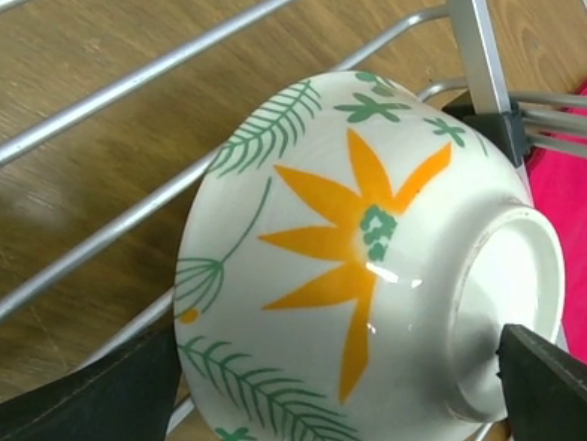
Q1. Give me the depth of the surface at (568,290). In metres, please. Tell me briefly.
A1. The camera sees the surface at (568,290) at a depth of 0.334 m.

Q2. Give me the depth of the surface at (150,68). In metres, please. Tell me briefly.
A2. The camera sees the surface at (150,68) at a depth of 0.134 m.

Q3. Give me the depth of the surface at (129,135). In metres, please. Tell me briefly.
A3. The camera sees the surface at (129,135) at a depth of 0.180 m.

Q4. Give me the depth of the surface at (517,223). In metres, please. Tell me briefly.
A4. The camera sees the surface at (517,223) at a depth of 0.133 m.

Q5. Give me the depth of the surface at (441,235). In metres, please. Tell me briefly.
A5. The camera sees the surface at (441,235) at a depth of 0.122 m.

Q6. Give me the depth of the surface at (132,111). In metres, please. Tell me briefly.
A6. The camera sees the surface at (132,111) at a depth of 0.179 m.

